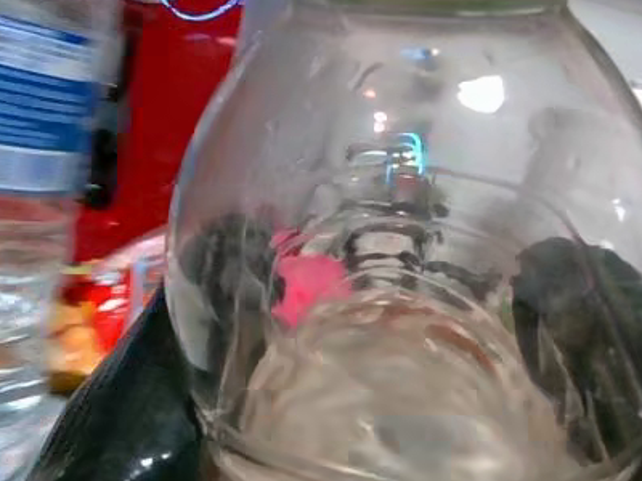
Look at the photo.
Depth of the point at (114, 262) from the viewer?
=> Estimated at 33.2 centimeters.
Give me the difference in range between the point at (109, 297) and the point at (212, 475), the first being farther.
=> Estimated 23.9 centimeters.
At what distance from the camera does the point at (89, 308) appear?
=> The point at (89, 308) sits about 29.6 centimeters away.
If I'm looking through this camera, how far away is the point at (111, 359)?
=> Close to 6.8 centimeters.
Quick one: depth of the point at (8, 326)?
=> About 19.6 centimeters.
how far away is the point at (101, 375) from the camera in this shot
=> Estimated at 6.6 centimeters.
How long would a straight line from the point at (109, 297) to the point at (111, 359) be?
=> roughly 25.0 centimeters
